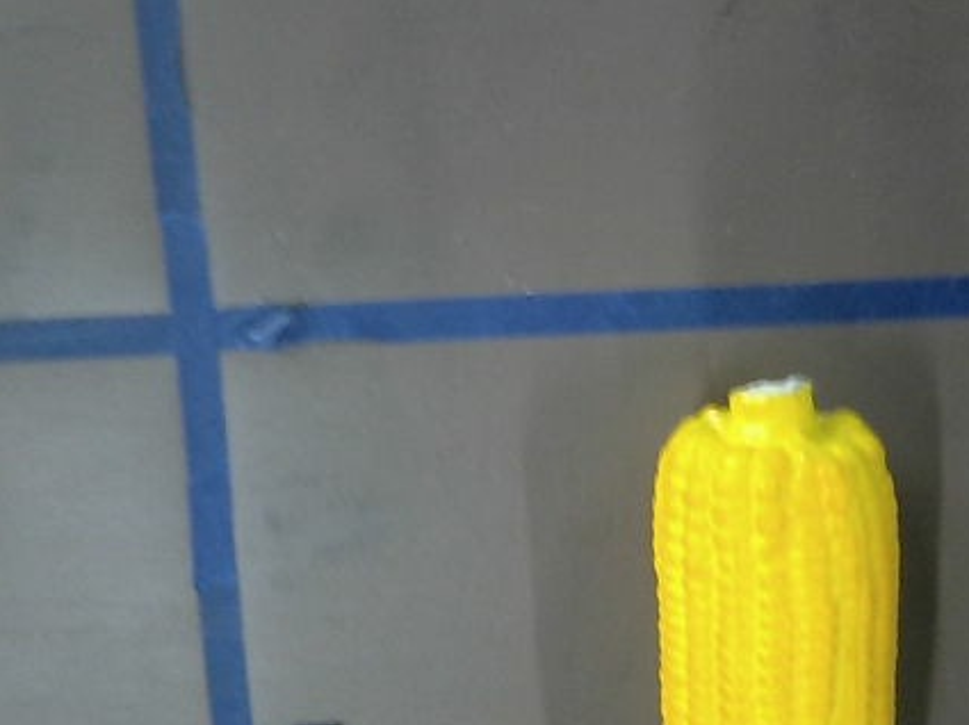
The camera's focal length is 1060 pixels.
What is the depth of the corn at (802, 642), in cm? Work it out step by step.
Physical size: about 4.8 cm
Edges: (662, 642), (894, 642)
Size in pixels = 894 - 662 = 232 px
Depth = focal length * physical size / size in pixels = 1060 * 4.8 / 232 = 21.9 cm
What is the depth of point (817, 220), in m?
0.238
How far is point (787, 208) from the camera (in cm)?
23.7
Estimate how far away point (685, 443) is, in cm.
21.8
